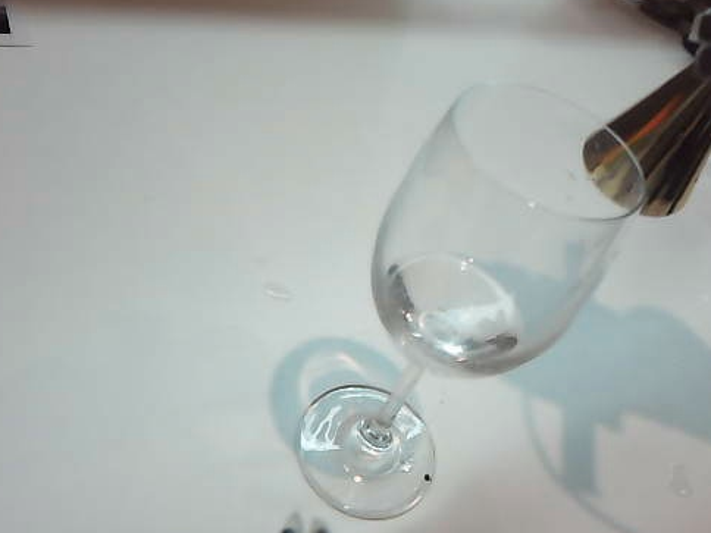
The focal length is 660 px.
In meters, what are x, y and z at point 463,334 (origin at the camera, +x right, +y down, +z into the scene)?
(0.036, 0.022, 0.219)

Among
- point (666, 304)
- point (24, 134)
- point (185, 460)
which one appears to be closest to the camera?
point (185, 460)

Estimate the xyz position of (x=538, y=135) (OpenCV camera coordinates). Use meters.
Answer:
(0.061, -0.044, 0.224)

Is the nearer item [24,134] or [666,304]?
[24,134]

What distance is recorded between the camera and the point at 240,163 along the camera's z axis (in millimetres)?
464

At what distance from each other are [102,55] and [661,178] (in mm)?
401

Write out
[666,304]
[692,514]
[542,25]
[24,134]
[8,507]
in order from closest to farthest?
[8,507] < [692,514] < [24,134] < [666,304] < [542,25]

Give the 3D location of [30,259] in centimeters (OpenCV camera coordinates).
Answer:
(-17.6, -0.4, 36.6)

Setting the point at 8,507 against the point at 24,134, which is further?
the point at 24,134

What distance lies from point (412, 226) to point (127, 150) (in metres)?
0.290

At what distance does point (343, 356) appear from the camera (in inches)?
14.98

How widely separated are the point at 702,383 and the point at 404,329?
31.2cm

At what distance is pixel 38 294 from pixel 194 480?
132 millimetres

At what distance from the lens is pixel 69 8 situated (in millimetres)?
528

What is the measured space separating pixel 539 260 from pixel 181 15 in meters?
0.467

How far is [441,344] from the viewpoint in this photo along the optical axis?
0.739 ft

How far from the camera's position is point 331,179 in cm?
48.1

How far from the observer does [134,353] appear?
1.134ft

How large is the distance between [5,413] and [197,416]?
8.5 centimetres

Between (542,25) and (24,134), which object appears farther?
(542,25)

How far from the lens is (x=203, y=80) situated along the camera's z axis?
1.693ft

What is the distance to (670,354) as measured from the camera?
45.8 cm

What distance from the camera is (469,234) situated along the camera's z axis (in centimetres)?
19.8
